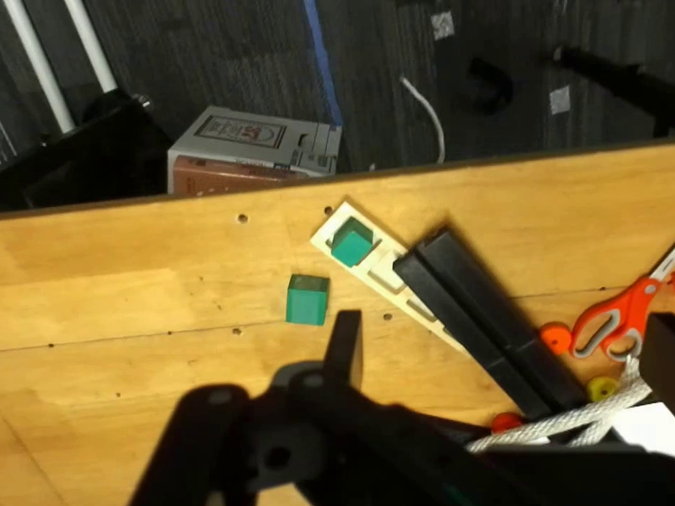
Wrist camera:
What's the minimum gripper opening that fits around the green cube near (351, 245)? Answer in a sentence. Width-wise, the green cube near (351, 245) comes in at 3.5 cm.
